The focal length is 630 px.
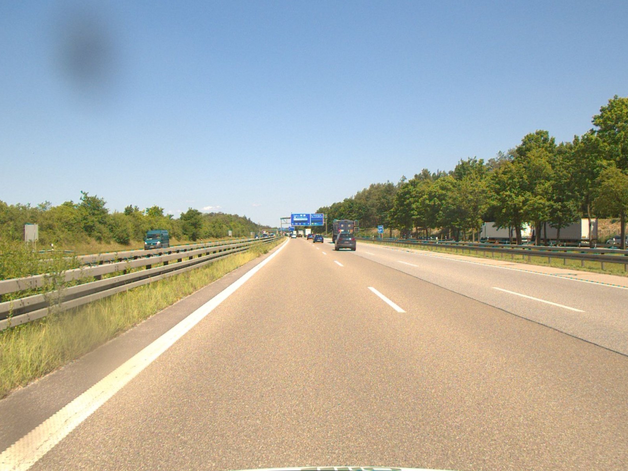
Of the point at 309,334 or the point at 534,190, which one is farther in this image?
the point at 534,190

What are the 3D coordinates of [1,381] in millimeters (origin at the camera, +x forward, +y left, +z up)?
(5889, 2890, -1287)

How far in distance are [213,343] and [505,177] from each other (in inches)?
2484

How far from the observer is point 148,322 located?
35.4 feet

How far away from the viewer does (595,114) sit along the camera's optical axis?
4949cm

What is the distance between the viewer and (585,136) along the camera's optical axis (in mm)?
51375

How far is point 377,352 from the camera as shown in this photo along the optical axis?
8.15 metres

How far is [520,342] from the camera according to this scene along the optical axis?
349 inches

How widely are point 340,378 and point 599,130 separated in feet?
157

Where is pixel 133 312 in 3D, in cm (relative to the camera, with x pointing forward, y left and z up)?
(1063, 302, -122)

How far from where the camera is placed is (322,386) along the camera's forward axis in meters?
6.36

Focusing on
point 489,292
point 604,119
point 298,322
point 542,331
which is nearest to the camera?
point 542,331

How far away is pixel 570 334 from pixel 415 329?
2343mm

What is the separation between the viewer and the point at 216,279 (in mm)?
20282

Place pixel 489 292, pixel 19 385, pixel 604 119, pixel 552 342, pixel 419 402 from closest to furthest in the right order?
1. pixel 419 402
2. pixel 19 385
3. pixel 552 342
4. pixel 489 292
5. pixel 604 119

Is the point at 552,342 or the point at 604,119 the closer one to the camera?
the point at 552,342

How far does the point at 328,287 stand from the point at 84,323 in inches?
396

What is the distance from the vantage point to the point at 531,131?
70.5 metres

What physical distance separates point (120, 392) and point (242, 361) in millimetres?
1812

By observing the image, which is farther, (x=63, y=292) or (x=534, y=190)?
(x=534, y=190)

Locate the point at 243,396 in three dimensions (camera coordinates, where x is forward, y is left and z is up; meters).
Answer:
(5.90, 0.66, -1.42)

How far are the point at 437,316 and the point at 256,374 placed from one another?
5.69 m

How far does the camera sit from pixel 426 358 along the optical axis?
25.5ft
